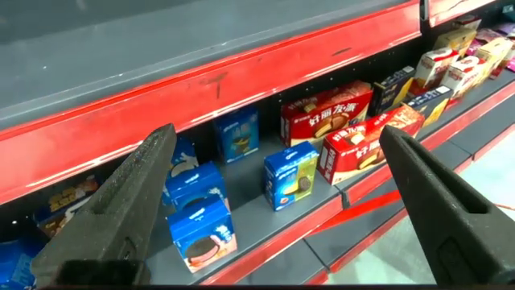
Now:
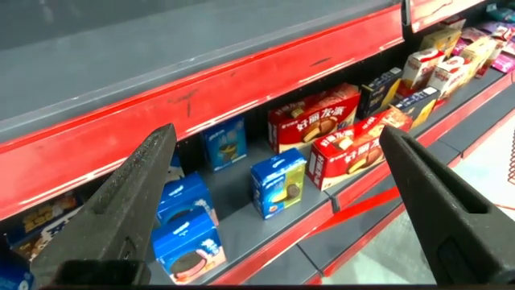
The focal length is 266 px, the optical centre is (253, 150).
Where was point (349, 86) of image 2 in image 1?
[362, 83]
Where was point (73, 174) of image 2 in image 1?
[113, 146]
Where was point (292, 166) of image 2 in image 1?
[304, 159]
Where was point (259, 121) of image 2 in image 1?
[271, 116]
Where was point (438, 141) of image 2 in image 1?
[447, 142]
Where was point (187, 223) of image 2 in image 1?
[203, 209]
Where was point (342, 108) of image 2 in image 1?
[354, 105]
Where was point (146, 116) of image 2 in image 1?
[179, 96]
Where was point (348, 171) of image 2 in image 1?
[358, 167]
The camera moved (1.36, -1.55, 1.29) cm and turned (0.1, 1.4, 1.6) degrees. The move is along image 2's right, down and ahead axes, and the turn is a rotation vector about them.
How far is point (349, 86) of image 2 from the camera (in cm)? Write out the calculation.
In image 1: (362, 83)
Lens distortion: small
Without the rotation = (362, 83) rotated by (-0.1, -1.4, -1.6) degrees = (353, 81)
Disparity in y = 81 - 86 = -5 px, too small to triangulate
Depth by eye: about 65.8 cm
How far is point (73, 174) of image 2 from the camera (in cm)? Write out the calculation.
In image 1: (113, 146)
Lens distortion: small
Without the rotation = (113, 146) rotated by (-0.1, -1.4, -1.6) degrees = (105, 150)
Disparity in x = 105 - 73 = 32 px
Pixels from centre = 105 - 253 = -148 px
Depth = (focal length * move right - pixels from centre * move ahead) / disparity = (266 * 1.36 - (-148) * 1.29) / 32 = (361.76 - (-190.92)) / 32 = 552.68 / 32 = 17.3 cm
